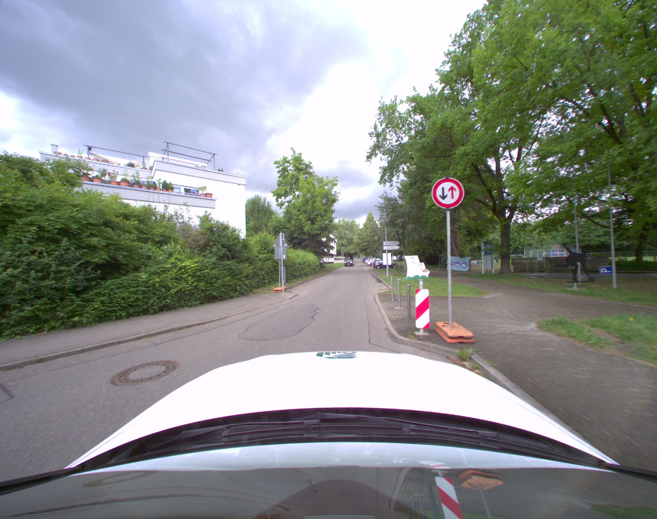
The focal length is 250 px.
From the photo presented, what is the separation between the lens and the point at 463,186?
467cm

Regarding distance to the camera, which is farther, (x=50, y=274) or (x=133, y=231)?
(x=133, y=231)

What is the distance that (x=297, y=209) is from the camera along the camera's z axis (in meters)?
27.0

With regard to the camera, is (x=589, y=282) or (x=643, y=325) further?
(x=589, y=282)

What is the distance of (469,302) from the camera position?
894 centimetres

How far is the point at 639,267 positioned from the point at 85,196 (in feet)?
129

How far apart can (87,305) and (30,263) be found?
162 centimetres

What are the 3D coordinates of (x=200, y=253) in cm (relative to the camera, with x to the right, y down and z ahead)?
(-500, -16, 926)

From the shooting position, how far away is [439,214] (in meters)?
19.6

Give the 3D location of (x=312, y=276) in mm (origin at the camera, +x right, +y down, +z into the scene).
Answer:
(-1854, 1690, 22446)

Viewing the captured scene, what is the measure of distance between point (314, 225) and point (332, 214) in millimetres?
3064

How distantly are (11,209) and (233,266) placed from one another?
5782 mm

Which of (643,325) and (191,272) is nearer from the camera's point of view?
(643,325)

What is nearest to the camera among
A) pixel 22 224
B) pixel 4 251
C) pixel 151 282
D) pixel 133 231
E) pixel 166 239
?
pixel 4 251

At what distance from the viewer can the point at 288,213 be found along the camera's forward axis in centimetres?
2954

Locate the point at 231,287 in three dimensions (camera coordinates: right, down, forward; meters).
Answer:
(-4.25, 1.20, 10.29)

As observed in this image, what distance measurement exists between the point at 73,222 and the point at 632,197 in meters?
17.5

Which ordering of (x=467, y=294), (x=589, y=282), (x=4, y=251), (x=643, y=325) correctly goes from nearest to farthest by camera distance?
(x=643, y=325) < (x=4, y=251) < (x=467, y=294) < (x=589, y=282)

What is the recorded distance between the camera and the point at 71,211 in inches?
230

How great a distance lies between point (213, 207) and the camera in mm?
15675

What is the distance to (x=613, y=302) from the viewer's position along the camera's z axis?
30.3ft

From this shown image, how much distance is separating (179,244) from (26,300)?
3.93 metres

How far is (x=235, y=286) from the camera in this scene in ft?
34.7
